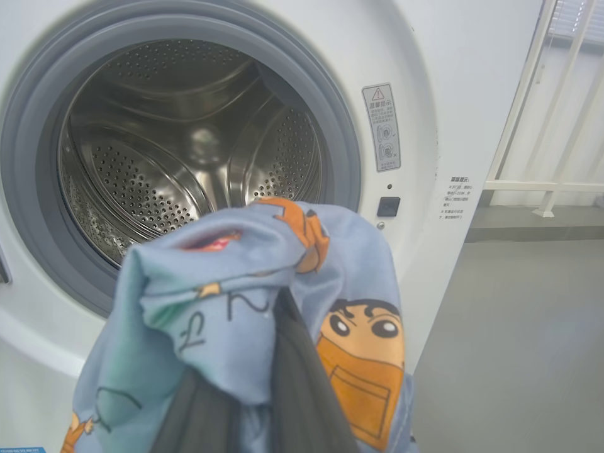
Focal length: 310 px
Input: Pick the farther one: the spot at (478, 107) or the white railing @ (570, 185).
Output: The white railing @ (570, 185).
Input: Estimate the distance from the camera to the spot at (506, 303). Roughly is fine.
Output: 957mm.
Input: I want the depth gap: how far behind the spot at (460, 306) is the spot at (599, 82)? Roughly is fine.
Output: 366mm.
